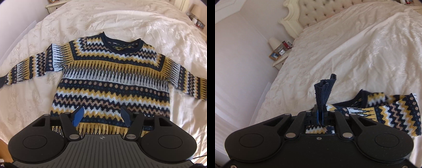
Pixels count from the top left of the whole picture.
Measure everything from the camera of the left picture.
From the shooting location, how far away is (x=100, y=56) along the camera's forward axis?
1.136 ft

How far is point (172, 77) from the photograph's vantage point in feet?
0.980

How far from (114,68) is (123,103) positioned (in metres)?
0.124

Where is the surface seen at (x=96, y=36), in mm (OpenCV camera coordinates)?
(-30, -217, 371)

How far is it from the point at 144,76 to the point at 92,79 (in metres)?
0.178

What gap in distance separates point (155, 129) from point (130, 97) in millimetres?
223

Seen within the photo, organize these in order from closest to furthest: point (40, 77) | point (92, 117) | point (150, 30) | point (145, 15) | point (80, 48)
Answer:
1. point (92, 117)
2. point (40, 77)
3. point (80, 48)
4. point (150, 30)
5. point (145, 15)

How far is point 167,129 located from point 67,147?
0.076 meters

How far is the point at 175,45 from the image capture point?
0.398 meters

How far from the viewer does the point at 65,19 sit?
489 mm

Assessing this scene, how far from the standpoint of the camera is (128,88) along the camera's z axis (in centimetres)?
29.7

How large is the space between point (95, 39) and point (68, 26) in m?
0.241

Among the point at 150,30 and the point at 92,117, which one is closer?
the point at 92,117

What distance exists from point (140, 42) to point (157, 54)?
0.094 meters

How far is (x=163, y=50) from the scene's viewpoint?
0.365 m

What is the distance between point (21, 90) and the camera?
0.941ft

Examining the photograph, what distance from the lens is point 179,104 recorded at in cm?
26.9

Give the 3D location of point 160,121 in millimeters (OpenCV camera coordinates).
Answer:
(58, 35, 79)

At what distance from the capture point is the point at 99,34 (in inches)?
14.54

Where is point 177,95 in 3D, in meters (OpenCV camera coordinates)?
(0.281, 0.030, 0.286)

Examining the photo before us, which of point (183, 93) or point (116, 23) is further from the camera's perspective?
point (116, 23)

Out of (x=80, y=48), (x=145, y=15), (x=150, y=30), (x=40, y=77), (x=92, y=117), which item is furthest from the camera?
(x=145, y=15)

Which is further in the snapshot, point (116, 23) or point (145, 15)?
point (145, 15)
